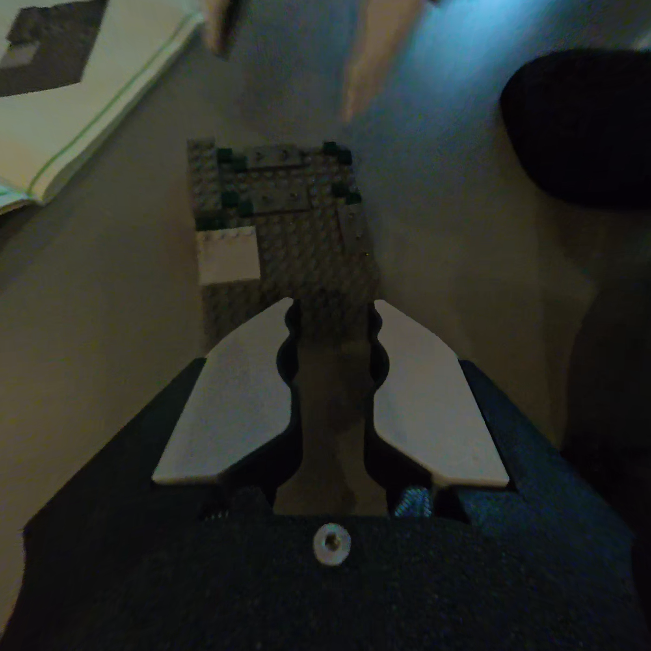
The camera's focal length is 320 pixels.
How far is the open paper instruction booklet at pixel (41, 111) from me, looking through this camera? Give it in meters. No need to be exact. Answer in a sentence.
It's roughly 0.20 metres from the lens.
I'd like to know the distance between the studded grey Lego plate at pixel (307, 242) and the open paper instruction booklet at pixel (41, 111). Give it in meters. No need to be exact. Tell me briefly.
Somewhere around 0.18 metres.
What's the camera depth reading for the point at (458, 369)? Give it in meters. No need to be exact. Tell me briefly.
Estimated at 0.09 metres.
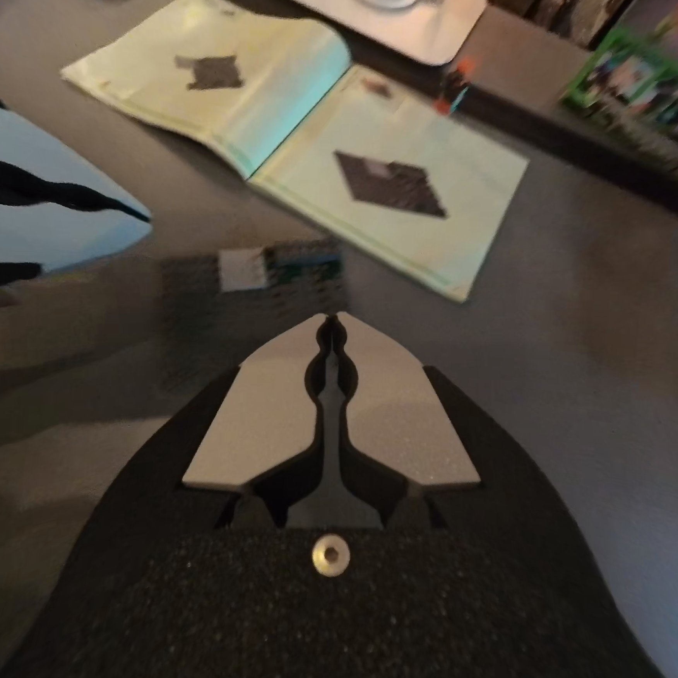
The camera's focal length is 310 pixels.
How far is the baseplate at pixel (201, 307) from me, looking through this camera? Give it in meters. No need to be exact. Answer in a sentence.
It's roughly 0.21 metres from the lens.
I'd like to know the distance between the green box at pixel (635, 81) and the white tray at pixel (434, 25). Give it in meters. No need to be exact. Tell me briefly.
Somewhere around 0.21 metres.
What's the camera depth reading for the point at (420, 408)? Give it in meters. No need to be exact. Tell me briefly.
Estimated at 0.08 metres.
